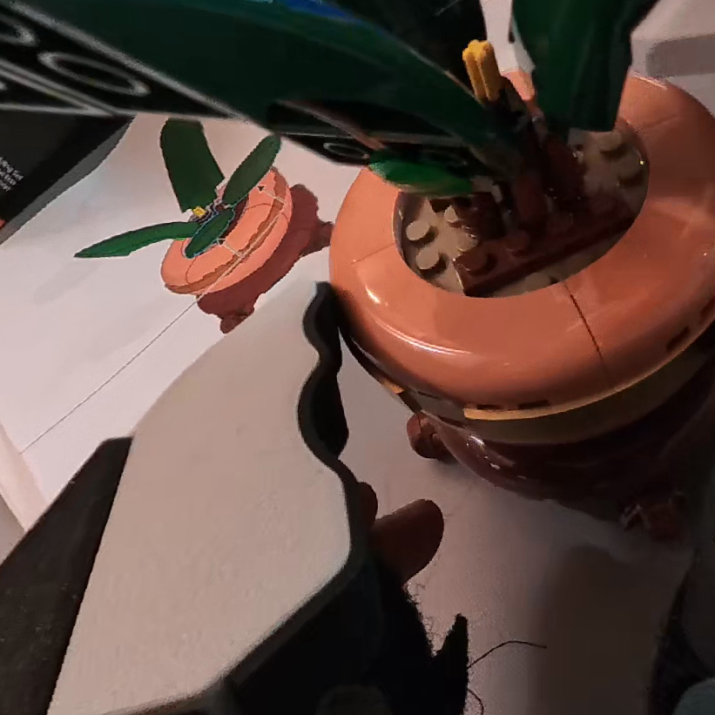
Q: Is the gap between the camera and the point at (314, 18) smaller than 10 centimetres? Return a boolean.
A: true
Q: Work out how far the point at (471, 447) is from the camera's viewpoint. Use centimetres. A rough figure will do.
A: 14 centimetres
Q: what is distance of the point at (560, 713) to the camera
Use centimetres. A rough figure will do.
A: 14 centimetres
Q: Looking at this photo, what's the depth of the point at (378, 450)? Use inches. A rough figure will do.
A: 8 inches
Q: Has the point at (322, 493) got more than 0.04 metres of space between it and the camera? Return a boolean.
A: true
